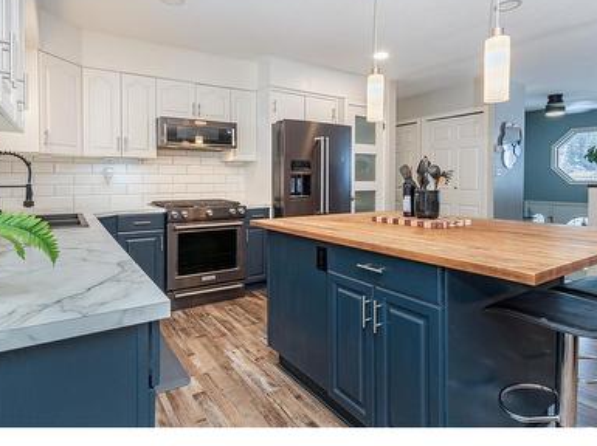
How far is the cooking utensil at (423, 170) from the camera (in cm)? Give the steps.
Edges: (424, 156), (423, 189)
Real size ~ 19.3 cm
Apparent size = sqrt((424 - 423)**2 + (189 - 156)**2) = 33 px
Focal length ~ 370 px
Distance = focal length * real size / apparent size = 370 * 19.3 / 33 = 216.4 cm
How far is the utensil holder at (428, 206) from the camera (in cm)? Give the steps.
Edges: (426, 189), (426, 218)
Real size ~ 16.8 cm
Apparent size = 218 - 189 = 29 px
Distance = focal length * real size / apparent size = 370 * 16.8 / 29 = 214.3 cm
